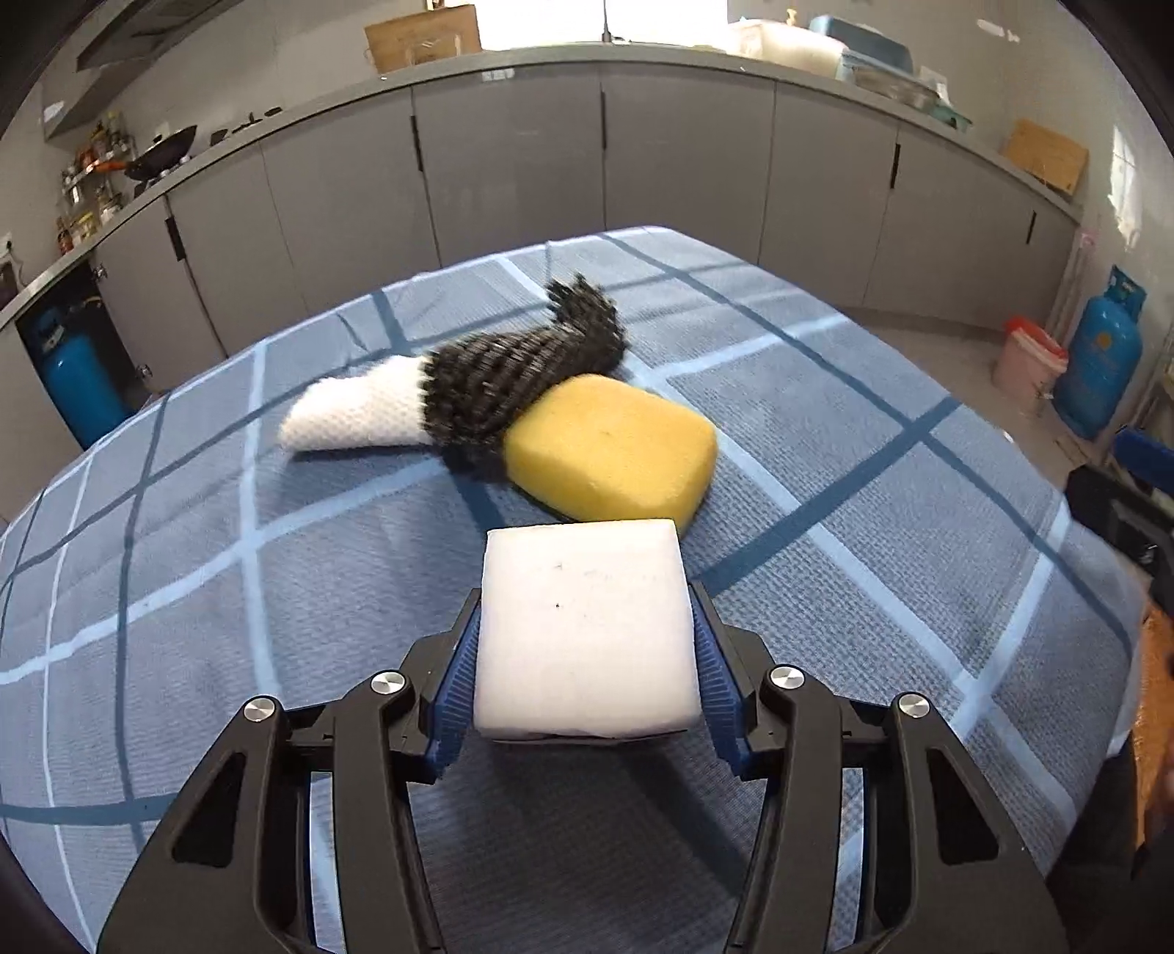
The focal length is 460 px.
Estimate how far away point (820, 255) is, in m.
1.05
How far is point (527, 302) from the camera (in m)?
0.29
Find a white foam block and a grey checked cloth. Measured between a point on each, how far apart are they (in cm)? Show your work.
White foam block: at (585, 647), depth: about 10.1 cm
Grey checked cloth: at (564, 856), depth: about 9.1 cm
Offset across the image: about 6.2 cm
Depth offset = 10.1 - 9.1 = 1.0 cm
Straight-line distance = sqrt(offset across the image^2 + depth offset^2) = sqrt(6.2^2 + 1.0^2) = 6.3 cm
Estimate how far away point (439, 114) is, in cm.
73.4
